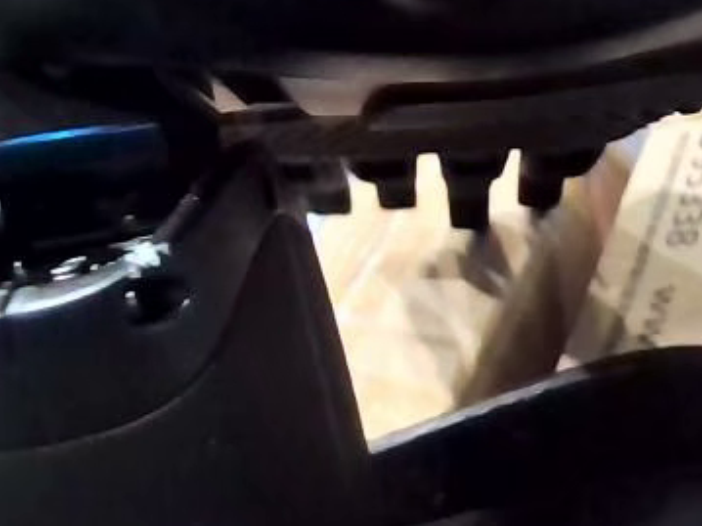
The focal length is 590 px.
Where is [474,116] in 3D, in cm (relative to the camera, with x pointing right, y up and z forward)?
(1.4, 1.6, 6.5)

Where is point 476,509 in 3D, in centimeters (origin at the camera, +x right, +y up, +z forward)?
(2.5, -4.9, 11.7)

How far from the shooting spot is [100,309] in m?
0.04

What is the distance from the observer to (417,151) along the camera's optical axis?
2.78 inches

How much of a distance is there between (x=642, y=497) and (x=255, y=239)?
0.10 m

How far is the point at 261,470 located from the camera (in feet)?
0.18

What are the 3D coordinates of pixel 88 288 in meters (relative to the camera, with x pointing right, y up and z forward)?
(-0.019, -0.002, 0.044)

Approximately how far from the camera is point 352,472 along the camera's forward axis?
0.06m

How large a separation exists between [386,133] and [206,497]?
4.2 cm

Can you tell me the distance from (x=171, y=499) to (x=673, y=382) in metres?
0.09

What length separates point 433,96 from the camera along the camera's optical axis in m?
0.06

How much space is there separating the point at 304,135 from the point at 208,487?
0.124ft

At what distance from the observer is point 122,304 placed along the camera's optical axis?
1.75 inches

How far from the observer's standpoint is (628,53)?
6.0cm

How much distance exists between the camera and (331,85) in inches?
2.38

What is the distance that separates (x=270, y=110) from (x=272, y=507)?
0.130 ft

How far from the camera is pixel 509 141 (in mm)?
68

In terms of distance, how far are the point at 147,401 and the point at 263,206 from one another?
2.1cm
